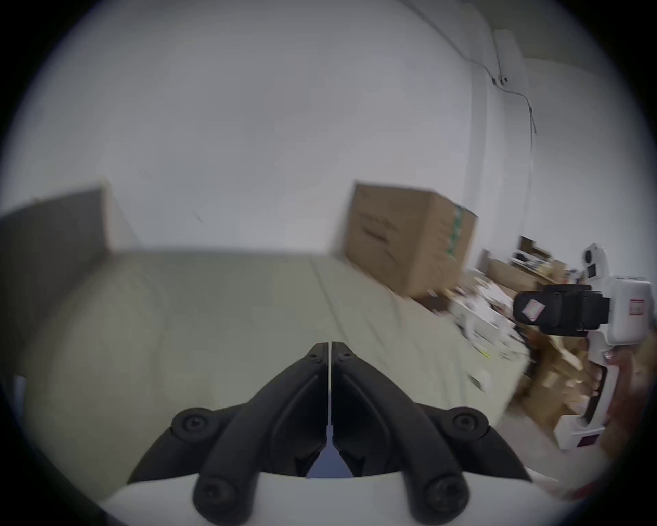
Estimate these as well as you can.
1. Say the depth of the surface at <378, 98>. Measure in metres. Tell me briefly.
It's roughly 0.982 m from the lens.
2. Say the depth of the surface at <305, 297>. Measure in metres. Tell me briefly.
It's roughly 0.676 m from the lens.
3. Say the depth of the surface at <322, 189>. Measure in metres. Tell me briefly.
It's roughly 1.109 m from the lens.
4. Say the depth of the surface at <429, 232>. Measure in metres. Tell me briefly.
It's roughly 0.765 m from the lens.
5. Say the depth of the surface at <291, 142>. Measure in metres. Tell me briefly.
It's roughly 0.917 m from the lens.
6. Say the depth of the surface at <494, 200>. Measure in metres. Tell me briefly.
It's roughly 1.909 m from the lens.
